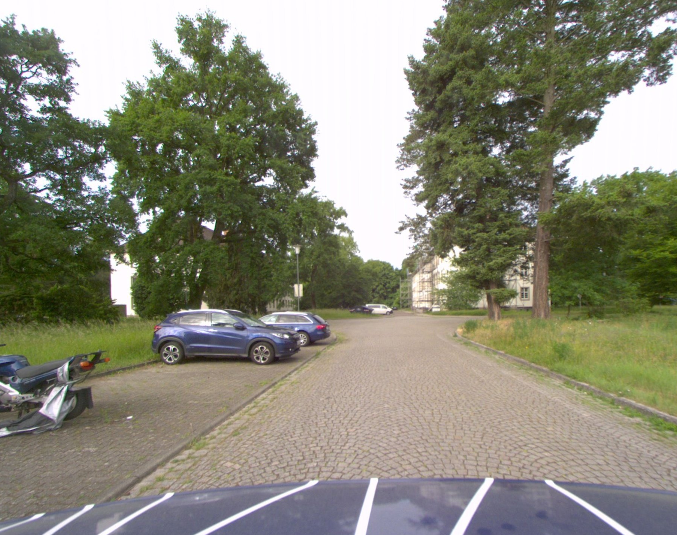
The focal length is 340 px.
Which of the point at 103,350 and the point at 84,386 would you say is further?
the point at 103,350

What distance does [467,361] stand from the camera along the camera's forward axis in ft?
31.7

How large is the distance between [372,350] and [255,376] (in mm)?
5287

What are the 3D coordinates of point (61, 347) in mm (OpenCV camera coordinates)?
(-7538, 2269, 10125)

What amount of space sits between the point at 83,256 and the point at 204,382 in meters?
23.5

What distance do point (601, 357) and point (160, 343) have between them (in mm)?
11615

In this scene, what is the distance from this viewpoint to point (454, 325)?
86.8 ft

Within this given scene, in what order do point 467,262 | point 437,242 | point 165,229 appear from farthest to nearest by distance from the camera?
1. point 165,229
2. point 437,242
3. point 467,262

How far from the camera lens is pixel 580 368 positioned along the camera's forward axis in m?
6.77

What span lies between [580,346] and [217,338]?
1060 cm

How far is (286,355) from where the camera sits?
9.77 meters

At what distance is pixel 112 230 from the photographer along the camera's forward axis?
20.6 metres

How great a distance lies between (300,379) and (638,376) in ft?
22.9

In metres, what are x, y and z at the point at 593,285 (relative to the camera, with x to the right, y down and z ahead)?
(14.19, 0.94, 17.42)

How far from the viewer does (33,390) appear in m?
4.84

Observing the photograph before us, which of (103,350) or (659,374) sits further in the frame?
(103,350)

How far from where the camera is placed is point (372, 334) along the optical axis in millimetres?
19792

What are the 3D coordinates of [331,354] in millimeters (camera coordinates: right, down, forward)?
(-179, 3297, 12628)

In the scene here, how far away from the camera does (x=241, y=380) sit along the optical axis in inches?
328

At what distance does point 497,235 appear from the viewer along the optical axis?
21.8 m

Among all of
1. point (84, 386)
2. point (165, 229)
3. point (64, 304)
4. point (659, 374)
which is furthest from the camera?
point (165, 229)

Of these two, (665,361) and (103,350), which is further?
(103,350)

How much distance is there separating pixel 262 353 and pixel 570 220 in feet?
54.2
